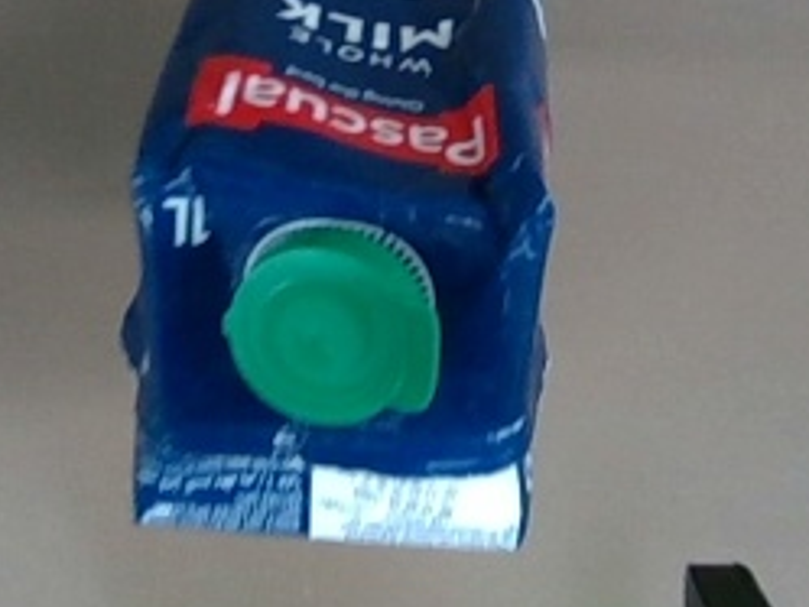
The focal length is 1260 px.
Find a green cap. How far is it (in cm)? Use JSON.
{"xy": [329, 322], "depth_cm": 20.1}
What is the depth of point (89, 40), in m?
0.40
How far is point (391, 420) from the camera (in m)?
0.21
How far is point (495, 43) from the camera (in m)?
0.24
